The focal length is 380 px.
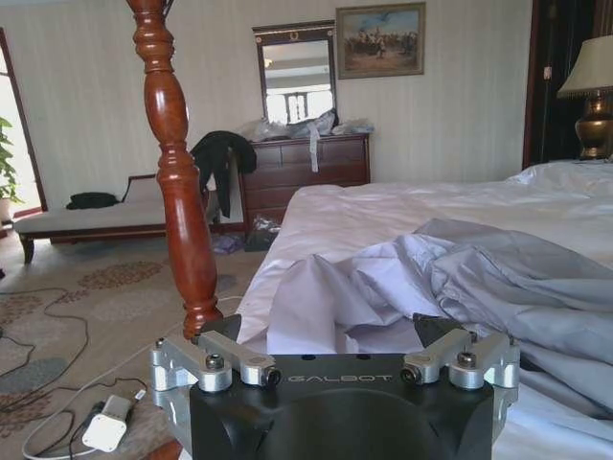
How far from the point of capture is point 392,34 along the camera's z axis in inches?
136.95

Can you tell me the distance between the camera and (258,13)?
11.403 feet

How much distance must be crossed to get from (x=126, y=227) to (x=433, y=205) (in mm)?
2749

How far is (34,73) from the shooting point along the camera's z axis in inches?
143.52

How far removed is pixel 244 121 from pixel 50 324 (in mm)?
2440

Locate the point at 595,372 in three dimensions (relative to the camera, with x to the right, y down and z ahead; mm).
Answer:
(249, 119, 324)

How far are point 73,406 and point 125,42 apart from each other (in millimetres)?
3411

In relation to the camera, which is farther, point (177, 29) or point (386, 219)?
point (177, 29)

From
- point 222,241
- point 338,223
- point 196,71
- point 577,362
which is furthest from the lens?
point 196,71

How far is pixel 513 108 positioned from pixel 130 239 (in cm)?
396.0

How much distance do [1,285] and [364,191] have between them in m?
2.832

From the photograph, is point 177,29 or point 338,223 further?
point 177,29

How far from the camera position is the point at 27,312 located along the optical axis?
224.1 centimetres

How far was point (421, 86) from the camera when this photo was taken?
359.7 cm

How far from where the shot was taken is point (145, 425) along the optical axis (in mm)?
1241

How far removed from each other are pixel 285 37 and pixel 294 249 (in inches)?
125.20

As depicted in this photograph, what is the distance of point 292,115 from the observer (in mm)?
3641

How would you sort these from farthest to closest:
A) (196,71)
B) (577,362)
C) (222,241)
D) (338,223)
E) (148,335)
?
1. (196,71)
2. (222,241)
3. (148,335)
4. (338,223)
5. (577,362)

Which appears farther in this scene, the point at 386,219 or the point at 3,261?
the point at 3,261

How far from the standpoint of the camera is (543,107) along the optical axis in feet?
11.456

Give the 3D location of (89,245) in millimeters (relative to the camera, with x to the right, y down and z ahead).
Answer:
(-2194, 111, 3756)

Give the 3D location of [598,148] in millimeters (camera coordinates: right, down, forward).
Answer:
(1870, -560, 2413)

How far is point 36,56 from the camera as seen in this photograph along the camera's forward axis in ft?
11.838
